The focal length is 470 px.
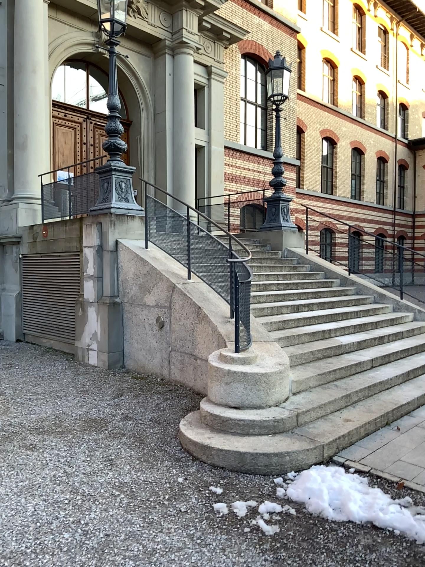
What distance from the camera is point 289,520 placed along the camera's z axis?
9.75 ft

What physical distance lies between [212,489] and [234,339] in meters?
1.62

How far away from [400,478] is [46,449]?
2.80 m

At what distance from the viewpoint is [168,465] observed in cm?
367

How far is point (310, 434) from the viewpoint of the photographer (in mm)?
3996

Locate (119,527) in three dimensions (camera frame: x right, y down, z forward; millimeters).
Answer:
(-556, 1509, 2830)

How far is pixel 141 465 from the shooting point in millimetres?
3652

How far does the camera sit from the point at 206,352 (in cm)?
480

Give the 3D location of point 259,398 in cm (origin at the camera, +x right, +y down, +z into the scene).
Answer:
(43, 110, 423)

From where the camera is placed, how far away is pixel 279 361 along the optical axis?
14.7 feet

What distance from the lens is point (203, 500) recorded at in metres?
3.17

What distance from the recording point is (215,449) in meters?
3.70

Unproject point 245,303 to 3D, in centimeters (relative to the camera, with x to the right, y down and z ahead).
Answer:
(35, 27, 475)

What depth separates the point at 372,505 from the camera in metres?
3.14
